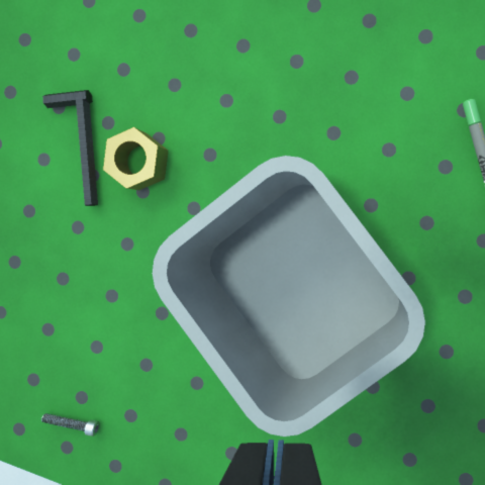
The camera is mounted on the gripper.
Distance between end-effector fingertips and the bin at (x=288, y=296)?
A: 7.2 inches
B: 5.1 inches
A
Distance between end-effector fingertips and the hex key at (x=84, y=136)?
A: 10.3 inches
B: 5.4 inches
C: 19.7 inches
A
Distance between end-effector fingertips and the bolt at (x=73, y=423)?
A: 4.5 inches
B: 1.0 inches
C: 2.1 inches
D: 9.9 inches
D
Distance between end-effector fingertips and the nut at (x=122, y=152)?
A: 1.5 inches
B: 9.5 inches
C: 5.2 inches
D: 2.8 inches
B
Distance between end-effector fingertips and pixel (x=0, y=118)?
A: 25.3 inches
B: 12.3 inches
B
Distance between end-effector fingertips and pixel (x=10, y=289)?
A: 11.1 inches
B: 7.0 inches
A
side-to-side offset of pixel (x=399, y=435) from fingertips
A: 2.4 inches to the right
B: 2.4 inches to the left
A
